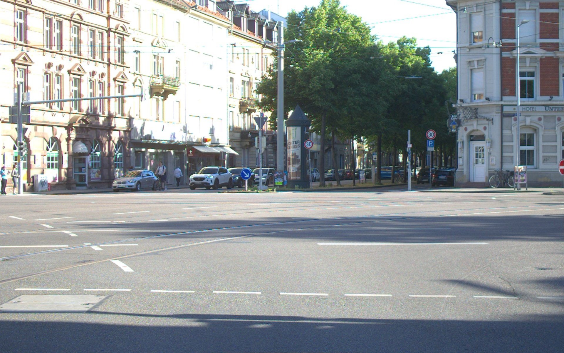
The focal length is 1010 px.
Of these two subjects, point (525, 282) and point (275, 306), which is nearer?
point (275, 306)

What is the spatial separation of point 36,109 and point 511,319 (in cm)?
5174

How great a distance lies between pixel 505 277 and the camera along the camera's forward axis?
12818mm

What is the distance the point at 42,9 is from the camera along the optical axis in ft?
207

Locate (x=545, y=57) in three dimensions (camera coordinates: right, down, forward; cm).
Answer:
(1513, -654, 5743)

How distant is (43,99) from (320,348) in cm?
5232

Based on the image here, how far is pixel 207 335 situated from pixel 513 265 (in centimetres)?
689

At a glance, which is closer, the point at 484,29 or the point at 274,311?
the point at 274,311

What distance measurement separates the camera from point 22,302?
9.95 metres

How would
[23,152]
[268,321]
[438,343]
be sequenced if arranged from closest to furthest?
[438,343], [268,321], [23,152]

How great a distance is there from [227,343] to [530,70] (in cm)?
5226

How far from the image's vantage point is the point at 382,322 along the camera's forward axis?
30.5 feet

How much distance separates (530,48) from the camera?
57.1 meters

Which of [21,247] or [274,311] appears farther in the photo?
[21,247]

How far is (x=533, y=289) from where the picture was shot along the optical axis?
1174cm

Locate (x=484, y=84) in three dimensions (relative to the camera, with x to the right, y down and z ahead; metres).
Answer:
(11.98, -5.16, 59.03)

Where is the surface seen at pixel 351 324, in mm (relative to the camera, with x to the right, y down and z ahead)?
(644, 1354, 9044)

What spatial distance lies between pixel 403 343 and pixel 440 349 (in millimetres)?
319

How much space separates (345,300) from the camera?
10.6 meters

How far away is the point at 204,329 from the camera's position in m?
8.76

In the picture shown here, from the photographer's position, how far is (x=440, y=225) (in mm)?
21622

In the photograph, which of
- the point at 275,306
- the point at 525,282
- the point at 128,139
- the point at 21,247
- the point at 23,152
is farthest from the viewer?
the point at 128,139

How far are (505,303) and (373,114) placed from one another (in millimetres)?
67442
